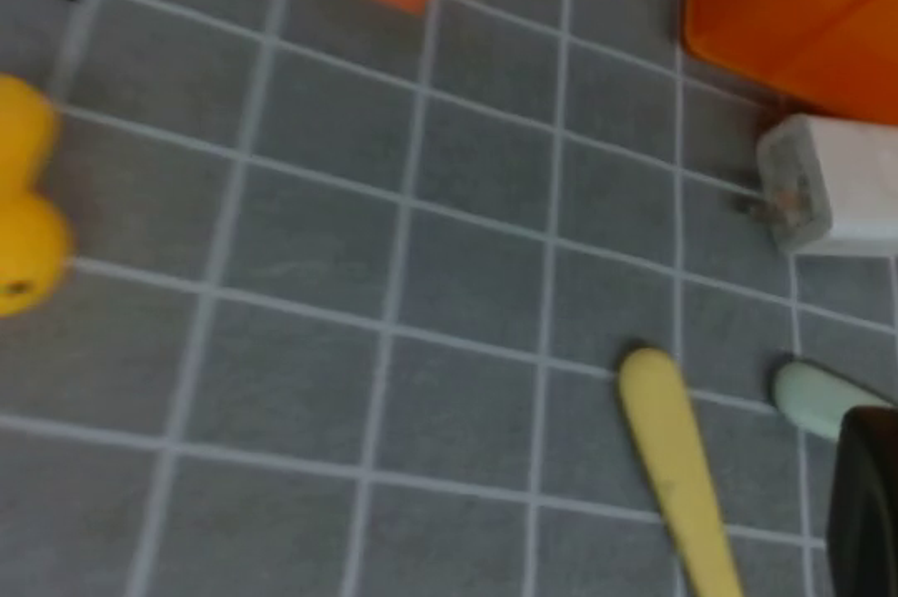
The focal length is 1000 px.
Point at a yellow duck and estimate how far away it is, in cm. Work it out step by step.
Location: (25, 206)
Edge pixels: (36, 90), (36, 304)
Apparent size = 304 - 90 = 214 px
Actual size ≈ 4.8 cm
Depth = focal length · actual size / apparent size = 1000 · 4.8 / 214 = 22.4 cm
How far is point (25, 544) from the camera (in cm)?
22.2
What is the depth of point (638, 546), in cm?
29.2
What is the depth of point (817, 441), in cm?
33.9
